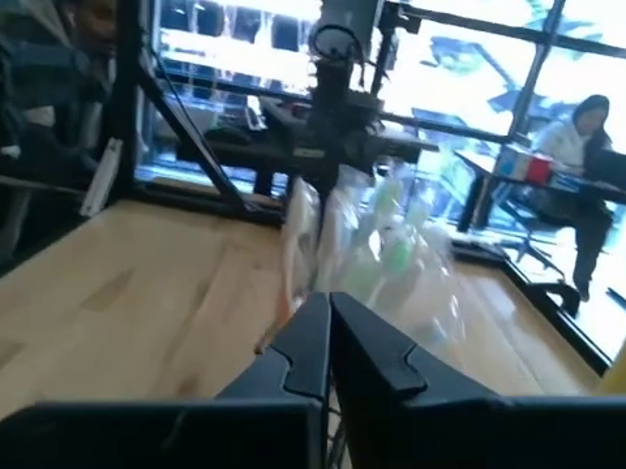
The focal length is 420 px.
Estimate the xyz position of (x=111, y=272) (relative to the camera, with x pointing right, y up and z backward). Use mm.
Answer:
(-254, -48, -517)

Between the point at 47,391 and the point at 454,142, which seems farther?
the point at 454,142

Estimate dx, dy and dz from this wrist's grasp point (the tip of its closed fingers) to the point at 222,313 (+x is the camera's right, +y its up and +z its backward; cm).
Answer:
(-11.2, -7.4, -37.9)

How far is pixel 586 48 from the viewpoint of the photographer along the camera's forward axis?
10.502ft

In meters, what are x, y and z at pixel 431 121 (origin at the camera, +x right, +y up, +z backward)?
(0.947, 0.909, -3.426)

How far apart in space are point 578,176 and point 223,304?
2.46 m

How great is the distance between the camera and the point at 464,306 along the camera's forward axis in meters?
0.64

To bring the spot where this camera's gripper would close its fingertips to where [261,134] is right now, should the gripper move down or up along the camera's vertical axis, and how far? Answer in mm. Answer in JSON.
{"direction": "up", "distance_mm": 286}

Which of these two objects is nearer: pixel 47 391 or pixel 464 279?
pixel 47 391

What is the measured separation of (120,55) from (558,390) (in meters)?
0.77

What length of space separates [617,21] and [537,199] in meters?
1.64

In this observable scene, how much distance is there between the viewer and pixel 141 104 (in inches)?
27.66

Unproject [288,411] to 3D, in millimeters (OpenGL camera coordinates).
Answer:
(-2, -14, -34)

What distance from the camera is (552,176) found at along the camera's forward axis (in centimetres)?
221.1

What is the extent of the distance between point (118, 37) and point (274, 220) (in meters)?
0.39

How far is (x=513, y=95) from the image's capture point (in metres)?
3.33

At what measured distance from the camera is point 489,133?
3.41 m

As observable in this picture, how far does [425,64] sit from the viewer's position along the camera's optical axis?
130.38 inches

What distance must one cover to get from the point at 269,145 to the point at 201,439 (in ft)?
3.60

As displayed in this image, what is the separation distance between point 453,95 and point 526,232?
1.21m

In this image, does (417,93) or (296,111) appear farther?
(417,93)

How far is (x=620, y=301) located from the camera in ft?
9.57

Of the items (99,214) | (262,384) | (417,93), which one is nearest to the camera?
(262,384)

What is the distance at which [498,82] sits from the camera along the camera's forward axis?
10.868 ft

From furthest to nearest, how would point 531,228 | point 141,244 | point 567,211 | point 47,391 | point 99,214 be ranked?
point 531,228, point 567,211, point 99,214, point 141,244, point 47,391

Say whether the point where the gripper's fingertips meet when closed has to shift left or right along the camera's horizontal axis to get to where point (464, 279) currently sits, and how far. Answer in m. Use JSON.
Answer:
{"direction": "right", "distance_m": 0.257}

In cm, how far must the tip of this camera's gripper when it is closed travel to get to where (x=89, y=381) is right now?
32.4
